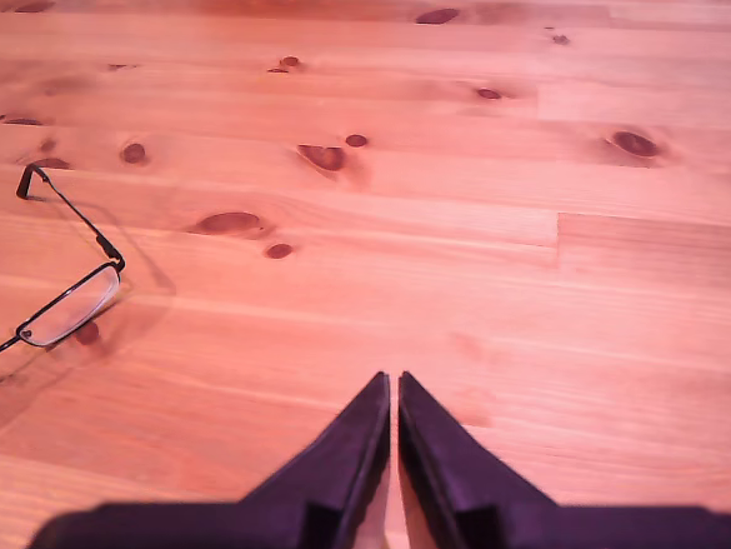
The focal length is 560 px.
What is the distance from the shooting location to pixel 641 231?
30.1 cm

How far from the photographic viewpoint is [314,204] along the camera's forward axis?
0.34 metres

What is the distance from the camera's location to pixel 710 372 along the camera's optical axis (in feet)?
0.79

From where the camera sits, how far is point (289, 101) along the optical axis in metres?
0.42

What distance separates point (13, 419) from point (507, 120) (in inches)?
12.96

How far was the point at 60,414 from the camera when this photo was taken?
0.26 meters

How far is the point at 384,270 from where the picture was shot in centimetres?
29.9

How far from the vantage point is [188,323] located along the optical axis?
28.6 cm

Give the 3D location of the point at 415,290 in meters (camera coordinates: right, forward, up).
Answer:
(0.026, 0.287, -0.008)

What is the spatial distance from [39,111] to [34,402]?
0.897 ft

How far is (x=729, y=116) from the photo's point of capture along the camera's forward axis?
1.191 ft

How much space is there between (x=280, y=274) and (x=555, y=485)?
168mm

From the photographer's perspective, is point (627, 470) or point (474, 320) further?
point (474, 320)

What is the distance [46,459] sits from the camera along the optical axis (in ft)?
0.80

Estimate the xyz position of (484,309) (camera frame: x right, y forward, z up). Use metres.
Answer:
(0.058, 0.275, -0.017)

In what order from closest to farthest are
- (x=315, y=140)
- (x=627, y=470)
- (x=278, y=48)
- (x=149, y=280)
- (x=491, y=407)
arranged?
(x=627, y=470) < (x=491, y=407) < (x=149, y=280) < (x=315, y=140) < (x=278, y=48)

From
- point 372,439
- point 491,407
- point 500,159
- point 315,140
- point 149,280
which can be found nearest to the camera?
point 372,439

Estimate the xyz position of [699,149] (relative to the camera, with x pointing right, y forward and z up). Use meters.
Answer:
(0.206, 0.344, 0.077)

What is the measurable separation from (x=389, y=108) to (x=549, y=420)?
0.26 metres

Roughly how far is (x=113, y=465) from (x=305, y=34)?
0.39m

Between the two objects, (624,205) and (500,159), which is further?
(500,159)

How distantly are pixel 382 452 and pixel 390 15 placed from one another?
1.577 feet

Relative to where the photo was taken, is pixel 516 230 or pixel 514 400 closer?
pixel 514 400
